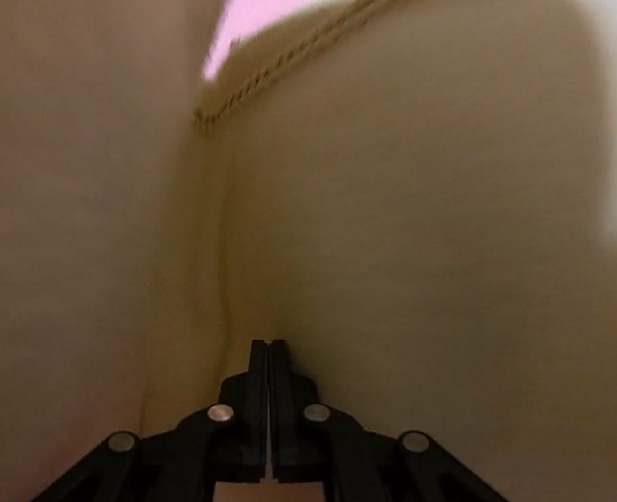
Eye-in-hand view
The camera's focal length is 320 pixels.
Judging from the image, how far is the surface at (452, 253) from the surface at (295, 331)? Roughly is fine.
7 cm

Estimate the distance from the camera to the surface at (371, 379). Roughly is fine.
11 cm

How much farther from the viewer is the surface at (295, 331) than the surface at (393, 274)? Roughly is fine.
2 cm

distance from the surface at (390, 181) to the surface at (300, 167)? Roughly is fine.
4 cm

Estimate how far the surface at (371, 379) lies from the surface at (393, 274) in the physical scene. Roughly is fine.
4 cm

